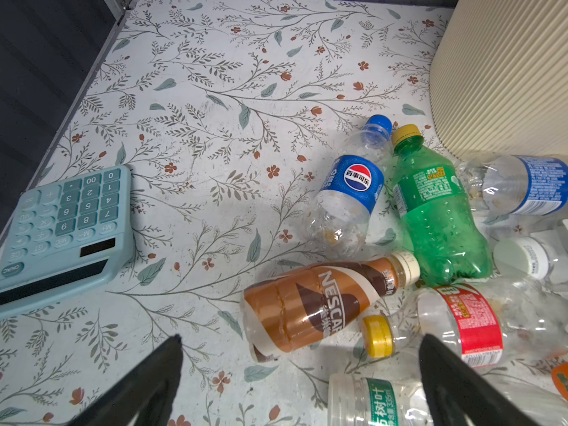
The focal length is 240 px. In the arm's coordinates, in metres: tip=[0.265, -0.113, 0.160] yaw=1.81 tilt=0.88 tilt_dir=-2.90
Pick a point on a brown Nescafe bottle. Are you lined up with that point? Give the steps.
Brown Nescafe bottle: at (298, 306)
Spot straight below the gripper: (297, 339)
Gap right in the image: about 0.001 m
Gap up in the image: about 0.020 m
Image right, in the arm's axes = (cos(yaw), sin(yaw)) = (cos(1.81), sin(1.81)) = (-0.237, 0.972)
Image up, in the arm's axes = (-sin(yaw), cos(yaw)) = (-0.972, -0.237)
Move = gap right * image right + gap up * image up = 0.001 * (-0.237, 0.972) + 0.020 * (-0.972, -0.237) = (-0.020, -0.004) m
New position = tip + move = (0.265, -0.113) + (-0.020, -0.004) = (0.245, -0.117) m
Length of the move = sqrt((-0.020)^2 + (-0.004)^2) = 0.02040 m
Lined up (within 0.02 m)? 0.02040 >= 0.02, so no
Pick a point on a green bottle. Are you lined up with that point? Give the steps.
Green bottle: at (452, 250)
Spot straight below the gripper: (297, 339)
Gap right in the image: about 0.134 m
Gap up in the image: about 0.062 m
Image right, in the arm's axes = (cos(yaw), sin(yaw)) = (cos(1.81), sin(1.81)) = (-0.237, 0.972)
Image up, in the arm's axes = (-sin(yaw), cos(yaw)) = (-0.972, -0.237)
Move = gap right * image right + gap up * image up = 0.134 * (-0.237, 0.972) + 0.062 * (-0.972, -0.237) = (-0.092, 0.116) m
New position = tip + move = (0.265, -0.113) + (-0.092, 0.116) = (0.173, 0.003) m
Length of the move = sqrt((-0.092)^2 + 0.116^2) = 0.148 m
Lined up (within 0.02 m)? 0.148 >= 0.02, so no
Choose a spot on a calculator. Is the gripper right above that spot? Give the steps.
Calculator: at (68, 246)
Spot straight below the gripper: (297, 339)
Gap right in the image: about -0.227 m
Gap up in the image: about 0.078 m
Image right, in the arm's axes = (cos(yaw), sin(yaw)) = (cos(1.81), sin(1.81)) = (-0.237, 0.972)
Image up, in the arm's axes = (-sin(yaw), cos(yaw)) = (-0.972, -0.237)
Move = gap right * image right + gap up * image up = -0.227 * (-0.237, 0.972) + 0.078 * (-0.972, -0.237) = (-0.022, -0.239) m
New position = tip + move = (0.265, -0.113) + (-0.022, -0.239) = (0.243, -0.352) m
Length of the move = sqrt((-0.022)^2 + (-0.239)^2) = 0.240 m
Lined up (within 0.02 m)? 0.240 >= 0.02, so no
